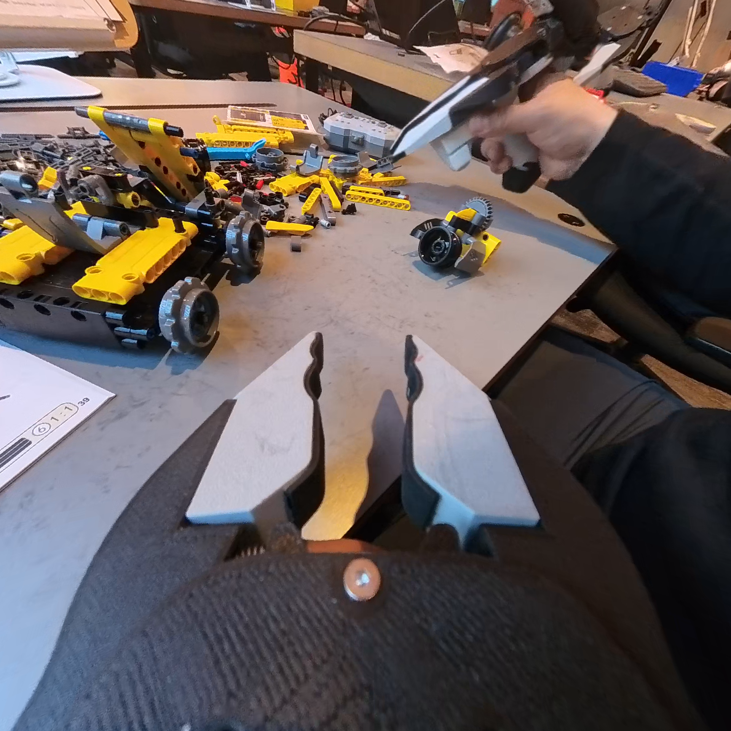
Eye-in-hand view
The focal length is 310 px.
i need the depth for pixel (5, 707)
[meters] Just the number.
0.085

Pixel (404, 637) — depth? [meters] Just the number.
0.044

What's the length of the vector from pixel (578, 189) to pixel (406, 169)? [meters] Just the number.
0.214

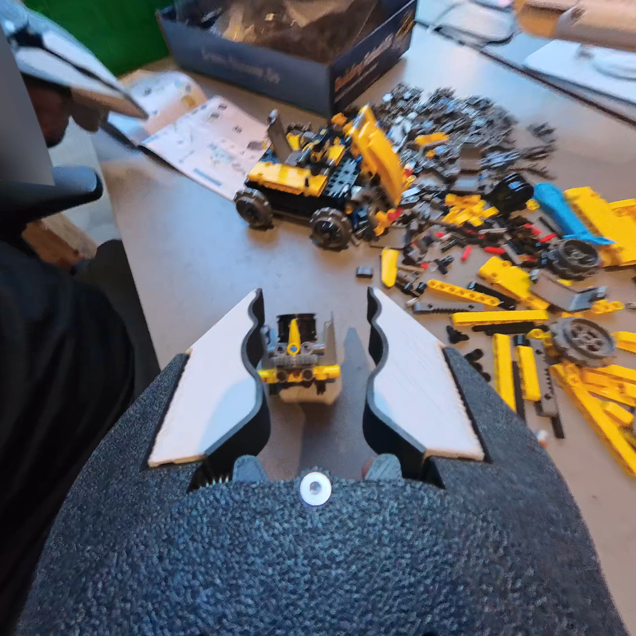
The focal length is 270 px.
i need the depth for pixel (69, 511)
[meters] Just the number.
0.052

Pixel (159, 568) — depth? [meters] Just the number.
0.042

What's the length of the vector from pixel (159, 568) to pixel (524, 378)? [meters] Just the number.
0.223

